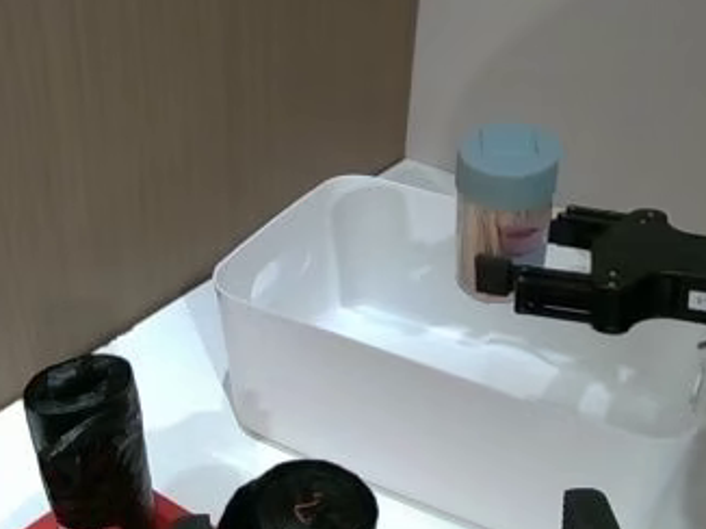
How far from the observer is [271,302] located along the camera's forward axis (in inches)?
24.36

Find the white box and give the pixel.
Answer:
(308,311)

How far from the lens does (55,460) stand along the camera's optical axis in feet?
1.155

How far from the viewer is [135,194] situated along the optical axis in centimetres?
63.2

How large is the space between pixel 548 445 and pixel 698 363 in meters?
0.182

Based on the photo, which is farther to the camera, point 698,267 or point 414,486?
point 414,486

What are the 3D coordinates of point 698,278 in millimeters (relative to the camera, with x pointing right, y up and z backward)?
(156, -6, -385)

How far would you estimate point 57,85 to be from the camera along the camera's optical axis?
541 mm

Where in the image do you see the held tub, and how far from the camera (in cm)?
(505,204), 40.7 cm

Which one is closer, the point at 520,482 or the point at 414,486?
the point at 520,482

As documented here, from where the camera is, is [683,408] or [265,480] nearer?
[265,480]

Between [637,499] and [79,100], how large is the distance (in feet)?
1.366

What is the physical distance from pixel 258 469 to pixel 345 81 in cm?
40.4

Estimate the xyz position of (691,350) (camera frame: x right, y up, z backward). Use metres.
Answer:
(0.232, -0.058, -0.583)

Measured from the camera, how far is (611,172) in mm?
829

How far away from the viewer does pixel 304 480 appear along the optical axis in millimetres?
327

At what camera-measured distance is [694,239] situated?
412 millimetres

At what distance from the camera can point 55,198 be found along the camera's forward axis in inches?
22.48

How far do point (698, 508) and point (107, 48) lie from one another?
0.484 m
